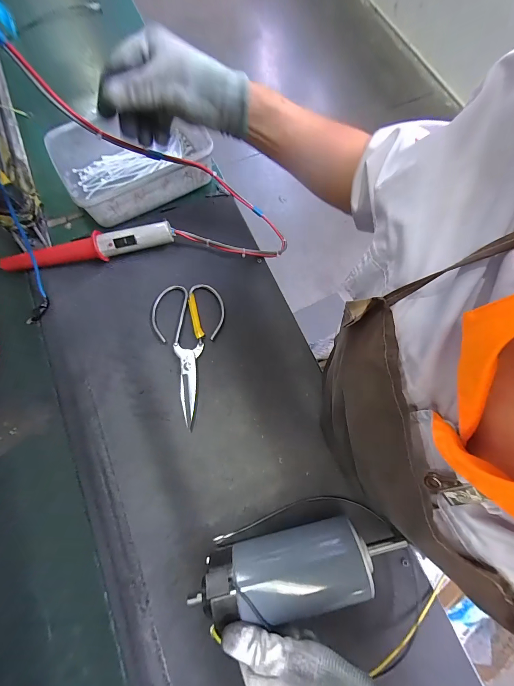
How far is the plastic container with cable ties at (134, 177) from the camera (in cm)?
47.4
